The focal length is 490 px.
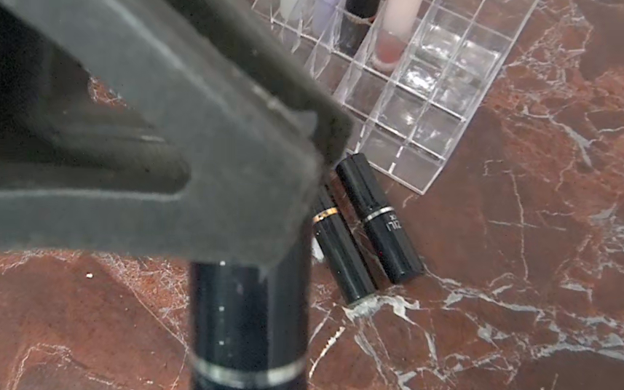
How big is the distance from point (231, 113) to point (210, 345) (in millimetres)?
38

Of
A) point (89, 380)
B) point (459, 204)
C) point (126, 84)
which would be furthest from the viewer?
point (459, 204)

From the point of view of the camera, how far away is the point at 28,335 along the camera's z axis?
0.864ft

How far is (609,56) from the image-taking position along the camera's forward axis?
0.37 metres

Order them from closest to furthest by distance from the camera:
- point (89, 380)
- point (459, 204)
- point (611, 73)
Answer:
point (89, 380) → point (459, 204) → point (611, 73)

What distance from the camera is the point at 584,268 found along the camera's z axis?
311 mm

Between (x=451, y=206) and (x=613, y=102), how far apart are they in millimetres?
137

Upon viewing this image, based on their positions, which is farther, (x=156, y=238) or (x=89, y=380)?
(x=89, y=380)

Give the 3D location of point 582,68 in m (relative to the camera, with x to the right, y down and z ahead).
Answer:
(0.183, -0.082, 0.368)

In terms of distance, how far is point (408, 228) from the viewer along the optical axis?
0.31 m

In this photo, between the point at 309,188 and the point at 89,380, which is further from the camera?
the point at 89,380

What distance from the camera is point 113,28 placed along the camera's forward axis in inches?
2.15

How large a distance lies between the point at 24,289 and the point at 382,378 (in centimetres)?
21.2

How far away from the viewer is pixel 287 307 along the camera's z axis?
80 millimetres

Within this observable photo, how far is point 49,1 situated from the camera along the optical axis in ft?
0.17

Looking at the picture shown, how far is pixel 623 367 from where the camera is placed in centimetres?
29.1

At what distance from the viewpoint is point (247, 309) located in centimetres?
7.8

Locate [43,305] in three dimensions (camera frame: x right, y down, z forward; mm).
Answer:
(-159, 60, 271)

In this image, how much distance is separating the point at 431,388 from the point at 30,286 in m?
0.23

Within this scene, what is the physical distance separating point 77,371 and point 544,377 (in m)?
0.25

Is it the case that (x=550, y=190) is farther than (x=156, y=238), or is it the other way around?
(x=550, y=190)

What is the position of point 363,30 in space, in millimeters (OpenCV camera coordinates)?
(30, -97, 315)

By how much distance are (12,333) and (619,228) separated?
1.188 ft
